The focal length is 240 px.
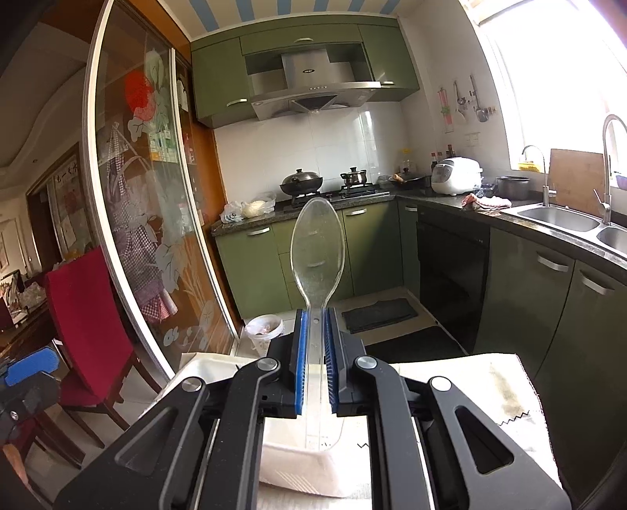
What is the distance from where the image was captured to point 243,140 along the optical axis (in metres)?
1.840

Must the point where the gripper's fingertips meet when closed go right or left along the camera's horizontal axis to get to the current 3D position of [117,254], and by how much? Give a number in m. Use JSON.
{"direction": "left", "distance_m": 0.646}

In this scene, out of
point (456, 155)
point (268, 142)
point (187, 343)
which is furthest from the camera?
point (268, 142)

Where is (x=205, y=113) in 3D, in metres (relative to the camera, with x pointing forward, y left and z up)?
(1.395, 0.766, 1.052)

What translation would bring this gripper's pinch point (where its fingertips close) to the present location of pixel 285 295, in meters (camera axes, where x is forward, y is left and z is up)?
(1.611, 0.187, -0.232)

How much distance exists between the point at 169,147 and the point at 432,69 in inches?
75.99

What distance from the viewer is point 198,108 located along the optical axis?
4.509 feet

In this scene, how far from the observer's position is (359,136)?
1911 millimetres

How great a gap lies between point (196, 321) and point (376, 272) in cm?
124.9

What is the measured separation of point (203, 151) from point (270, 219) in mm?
833

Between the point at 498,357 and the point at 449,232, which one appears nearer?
the point at 498,357

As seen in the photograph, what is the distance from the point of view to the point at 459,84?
1.081 metres

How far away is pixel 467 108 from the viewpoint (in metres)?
1.124

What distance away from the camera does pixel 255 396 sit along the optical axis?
0.207 ft

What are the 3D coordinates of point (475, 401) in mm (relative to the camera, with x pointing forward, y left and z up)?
(220, -214, -186)

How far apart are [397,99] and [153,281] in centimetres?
229.2

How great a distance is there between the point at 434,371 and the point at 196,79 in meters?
2.090

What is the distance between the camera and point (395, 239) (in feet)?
5.409

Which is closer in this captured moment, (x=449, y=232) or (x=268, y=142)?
(x=449, y=232)

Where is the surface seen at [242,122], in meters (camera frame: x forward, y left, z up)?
(1.788, 0.596, 1.172)

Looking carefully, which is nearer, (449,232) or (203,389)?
(203,389)

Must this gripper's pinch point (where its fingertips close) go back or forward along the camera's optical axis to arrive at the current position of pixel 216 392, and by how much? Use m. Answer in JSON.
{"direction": "back", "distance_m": 0.061}

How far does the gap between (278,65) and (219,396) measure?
227.9 cm

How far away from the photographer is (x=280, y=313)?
5.875ft

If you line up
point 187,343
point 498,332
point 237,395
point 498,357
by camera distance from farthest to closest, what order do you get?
point 187,343
point 498,332
point 498,357
point 237,395

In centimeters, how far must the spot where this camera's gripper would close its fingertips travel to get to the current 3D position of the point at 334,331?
3.1

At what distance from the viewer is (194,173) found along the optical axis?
141.7cm
